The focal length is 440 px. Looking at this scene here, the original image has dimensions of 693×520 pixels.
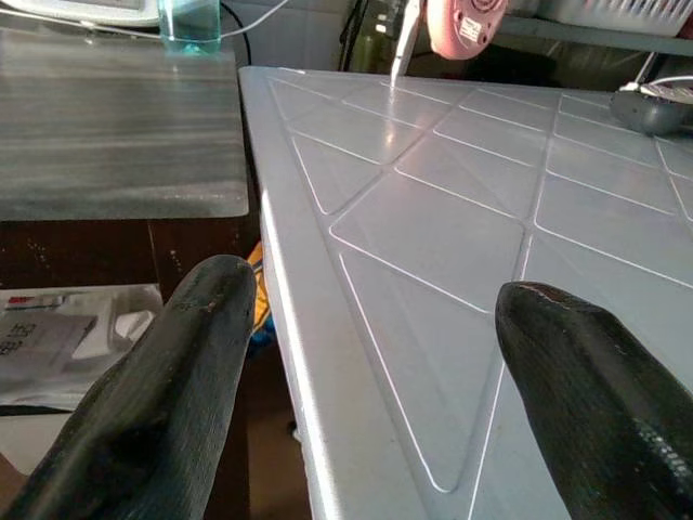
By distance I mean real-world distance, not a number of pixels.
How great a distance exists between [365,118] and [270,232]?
0.22 metres

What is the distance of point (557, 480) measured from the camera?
0.08 m

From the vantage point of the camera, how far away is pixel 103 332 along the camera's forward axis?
0.73 metres

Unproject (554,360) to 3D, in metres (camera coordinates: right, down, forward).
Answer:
(0.036, 0.018, 0.076)

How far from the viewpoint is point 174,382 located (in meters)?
0.06

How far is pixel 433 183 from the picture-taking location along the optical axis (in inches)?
12.51

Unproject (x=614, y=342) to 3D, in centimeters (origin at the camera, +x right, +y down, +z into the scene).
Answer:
(4.2, 1.3, 6.9)

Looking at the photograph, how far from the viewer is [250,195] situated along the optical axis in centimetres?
28.7

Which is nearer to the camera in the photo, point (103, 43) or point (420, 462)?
point (420, 462)

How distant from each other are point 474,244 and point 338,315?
0.10m

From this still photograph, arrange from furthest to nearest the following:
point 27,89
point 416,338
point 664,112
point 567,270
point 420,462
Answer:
point 664,112 > point 27,89 > point 567,270 > point 416,338 > point 420,462

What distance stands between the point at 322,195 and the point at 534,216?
0.14 meters

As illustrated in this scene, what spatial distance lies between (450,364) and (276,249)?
0.355ft

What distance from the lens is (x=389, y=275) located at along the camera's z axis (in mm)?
220

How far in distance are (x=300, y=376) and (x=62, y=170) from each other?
21.1 centimetres

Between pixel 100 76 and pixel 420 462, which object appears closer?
pixel 420 462

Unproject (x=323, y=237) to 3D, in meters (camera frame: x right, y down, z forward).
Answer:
(-0.014, -0.011, 0.242)

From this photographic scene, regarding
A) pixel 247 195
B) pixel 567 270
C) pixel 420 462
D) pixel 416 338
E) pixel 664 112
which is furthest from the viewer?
pixel 664 112

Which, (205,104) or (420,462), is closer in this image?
(420,462)

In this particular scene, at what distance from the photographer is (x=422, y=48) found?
0.58 meters

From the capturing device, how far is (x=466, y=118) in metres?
0.46

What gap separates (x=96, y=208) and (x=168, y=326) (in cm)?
22.4

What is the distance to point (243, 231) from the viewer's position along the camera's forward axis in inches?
11.33
